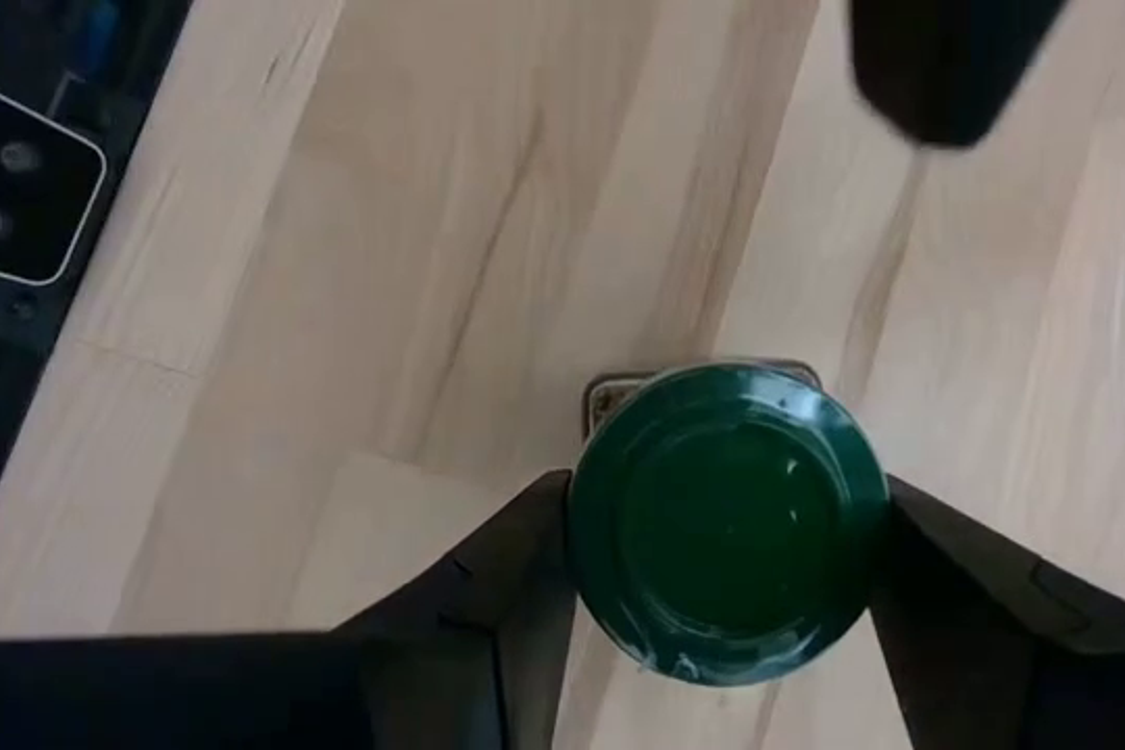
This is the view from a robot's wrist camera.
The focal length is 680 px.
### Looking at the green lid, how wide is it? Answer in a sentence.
I'd put it at 4.1 centimeters.

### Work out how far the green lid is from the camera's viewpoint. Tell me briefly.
Estimated at 8.8 centimeters.

